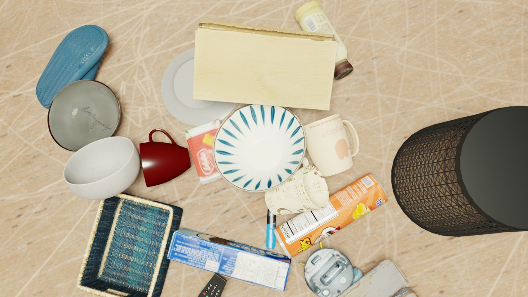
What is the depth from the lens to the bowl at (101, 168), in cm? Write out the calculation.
Edges: (63, 168), (140, 168)
Real size parallel to the image plane ≈ 14.1 cm
Apparent size = 140 − 63 = 77 px
Focal length ≈ 380 px
Distance = focal length × real size / apparent size = 380 × 14.1 / 77 = 69.6 cm
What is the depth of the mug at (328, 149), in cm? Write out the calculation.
Edges: (323, 118), (343, 172)
Real size parallel to the image plane ≈ 10.9 cm
Apparent size = √((343 − 323)² + (172 − 118)²) = 58 px
Distance = focal length × real size / apparent size = 380 × 10.9 / 58 = 71.4 cm
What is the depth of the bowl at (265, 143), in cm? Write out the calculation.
Edges: (213, 148), (305, 148)
Real size parallel to the image plane ≈ 17.8 cm
Apparent size = 305 − 213 = 92 px
Distance = focal length × real size / apparent size = 380 × 17.8 / 92 = 73.5 cm
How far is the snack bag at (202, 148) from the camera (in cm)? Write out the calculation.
Edges: (201, 125), (217, 179)
Real size parallel to the image plane ≈ 11.3 cm
Apparent size = √((217 − 201)² + (179 − 125)²) = 56 px
Distance = focal length × real size / apparent size = 380 × 11.3 / 56 = 76.7 cm
